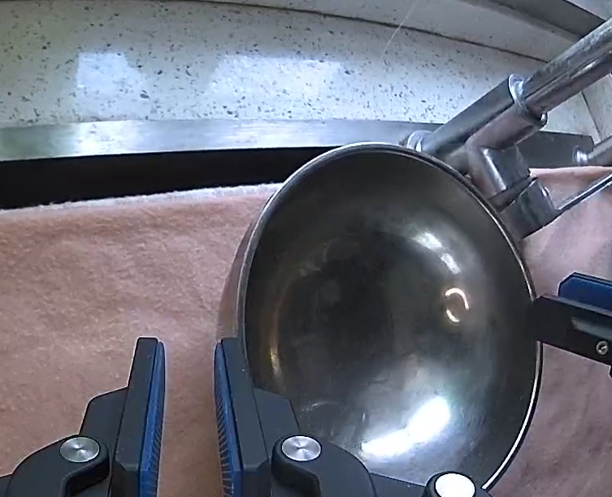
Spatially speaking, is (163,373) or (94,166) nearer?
(163,373)

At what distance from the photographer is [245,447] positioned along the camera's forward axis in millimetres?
81

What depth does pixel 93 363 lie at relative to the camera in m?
0.185

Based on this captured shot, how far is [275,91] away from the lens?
0.314 meters

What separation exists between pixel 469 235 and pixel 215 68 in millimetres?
186

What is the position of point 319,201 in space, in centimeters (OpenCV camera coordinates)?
(0.5, -1.8, 19.0)

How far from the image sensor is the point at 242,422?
88 mm

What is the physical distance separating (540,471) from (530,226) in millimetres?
166

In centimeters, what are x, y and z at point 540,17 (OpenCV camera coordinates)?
(26.0, -23.1, 44.6)

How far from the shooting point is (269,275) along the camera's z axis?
0.180 meters

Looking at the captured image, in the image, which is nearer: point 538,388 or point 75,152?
point 538,388

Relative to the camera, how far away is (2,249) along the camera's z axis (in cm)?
17.8

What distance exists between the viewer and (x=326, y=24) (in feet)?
1.170

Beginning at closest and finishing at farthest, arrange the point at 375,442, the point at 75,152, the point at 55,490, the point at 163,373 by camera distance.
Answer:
the point at 55,490
the point at 163,373
the point at 375,442
the point at 75,152

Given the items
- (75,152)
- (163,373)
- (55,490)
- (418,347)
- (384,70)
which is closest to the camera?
(55,490)

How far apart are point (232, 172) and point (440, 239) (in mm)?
128

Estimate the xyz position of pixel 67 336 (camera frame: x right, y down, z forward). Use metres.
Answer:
(-0.095, 0.037, 0.184)

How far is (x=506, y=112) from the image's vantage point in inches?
10.71

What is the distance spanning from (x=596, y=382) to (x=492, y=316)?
0.215m

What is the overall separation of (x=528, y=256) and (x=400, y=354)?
17.8 centimetres

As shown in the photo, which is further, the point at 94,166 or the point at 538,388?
the point at 94,166

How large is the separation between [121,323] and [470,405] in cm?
15.3

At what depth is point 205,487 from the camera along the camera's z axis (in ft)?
0.628
